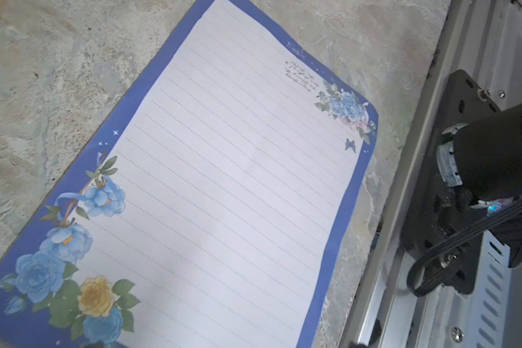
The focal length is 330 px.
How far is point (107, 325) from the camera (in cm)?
16.3
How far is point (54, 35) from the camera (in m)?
0.188
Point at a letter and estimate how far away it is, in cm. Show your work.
Pixel: (228, 189)
Endpoints: (87, 143), (320, 314)
Size in pixels = √((320 − 87)² + (314 − 143)²) = 289 px
Physical size ≈ 17.3 cm
Depth = focal length × physical size ÷ size in pixels = 330 × 17.3 ÷ 289 = 19.8 cm
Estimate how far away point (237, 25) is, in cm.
24.5
